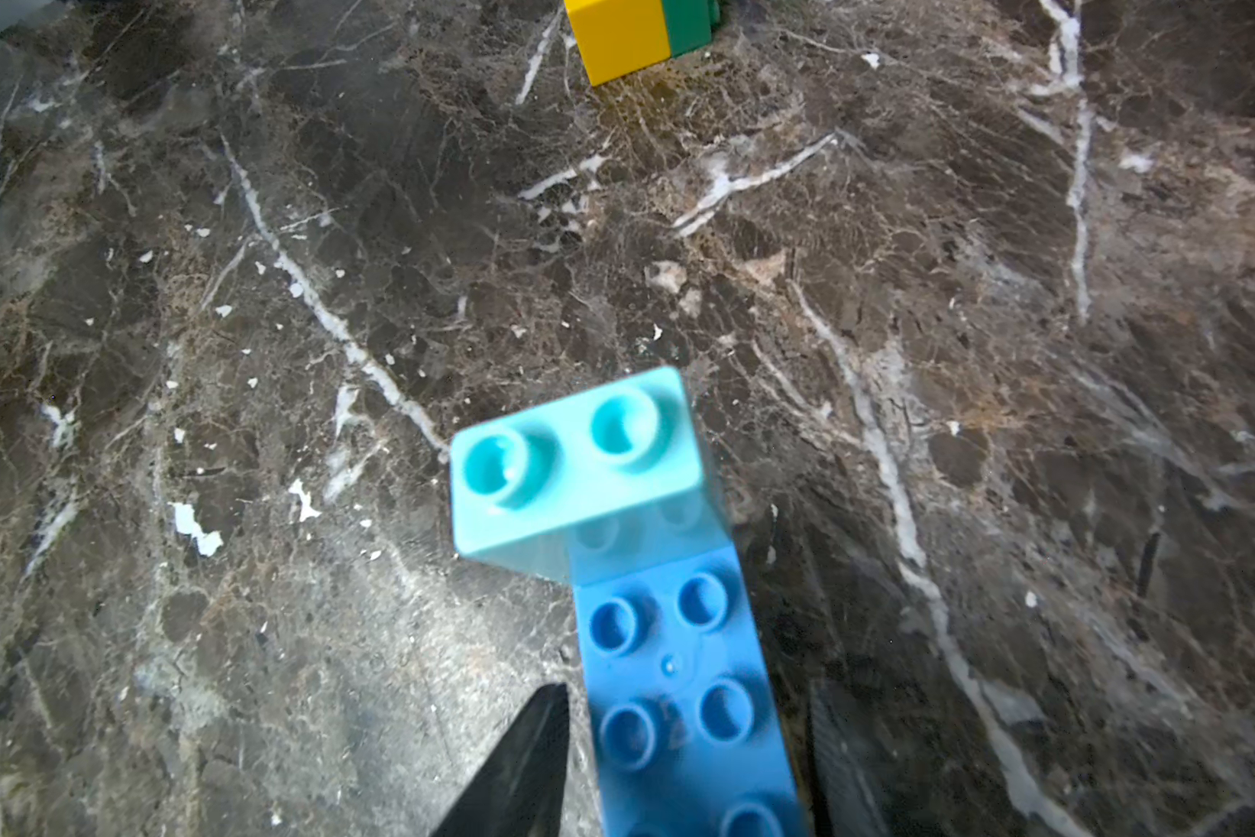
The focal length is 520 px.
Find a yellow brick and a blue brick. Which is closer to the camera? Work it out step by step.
Yellow brick: at (616, 13), depth ≈ 21.3 cm
Blue brick: at (697, 787), depth ≈ 7.7 cm
Depths: 7.7 < 21.3
Closer to the camera: blue brick
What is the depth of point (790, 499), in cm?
15.4
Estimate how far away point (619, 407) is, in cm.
6.4
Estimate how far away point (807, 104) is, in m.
0.209
